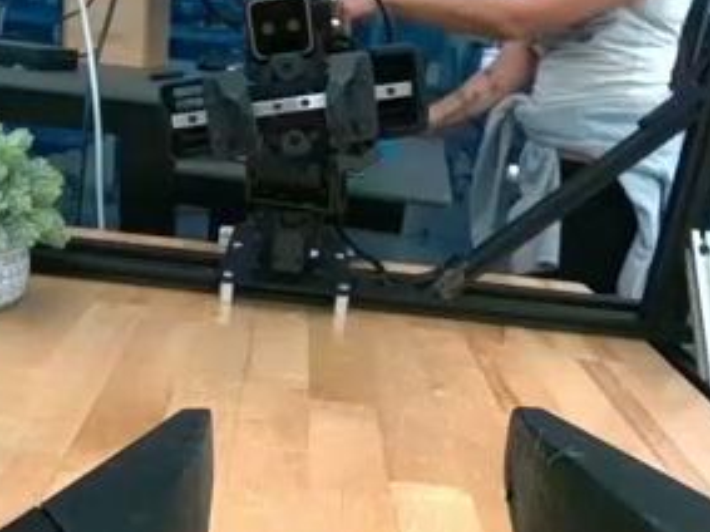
sensor-to-surface at x=43, y=387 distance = 52.3 cm
the surface at x=269, y=289 camera distance = 75.9 cm
the surface at x=400, y=347 → the surface at x=237, y=452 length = 24.0 cm
the surface at x=400, y=347 camera range = 69.1 cm
more distant: the surface at x=134, y=101 or the surface at x=548, y=297 = the surface at x=134, y=101
closer: the surface at x=237, y=452 or the surface at x=570, y=360 = the surface at x=237, y=452
